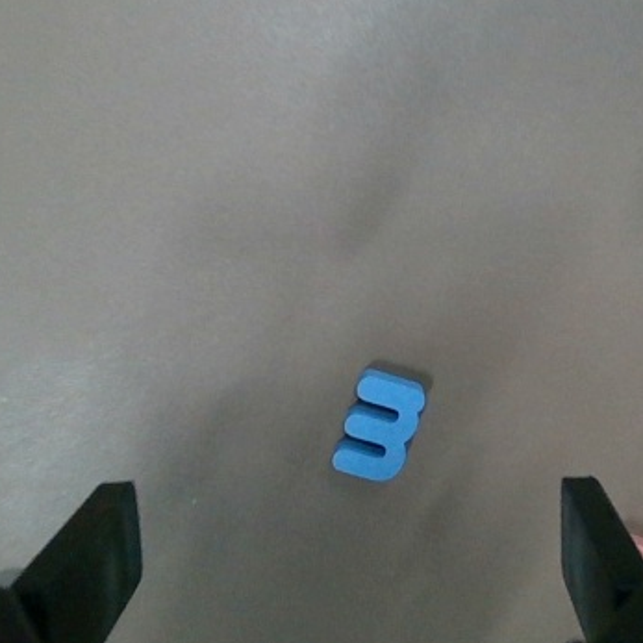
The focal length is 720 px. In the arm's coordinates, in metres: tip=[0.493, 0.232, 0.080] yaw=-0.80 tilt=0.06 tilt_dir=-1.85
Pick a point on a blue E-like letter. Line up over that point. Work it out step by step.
Blue E-like letter: pixel (380, 425)
Spot straight below the gripper: (358, 360)
Error right in the picture ≈ 0.007 m
Error up in the picture ≈ -0.020 m
Picture right, in the arm's axes = (cos(yaw), sin(yaw)) = (cos(-0.80), sin(-0.80)) = (0.697, -0.717)
Picture up, in the arm's axes = (-sin(yaw), cos(yaw)) = (0.717, 0.697)
Move = error right × picture right + error up × picture up = 0.007 × (0.697, -0.717) + (-0.020) × (0.717, 0.697) = (-0.009, -0.019) m
New position = tip + move = (0.493, 0.232) + (-0.009, -0.019) = (0.484, 0.213) m
Distance to move = √((-0.009)² + (-0.019)²) = 0.021 m
Already lined up (within 0.02 m)? 0.021 ≥ 0.02, so no
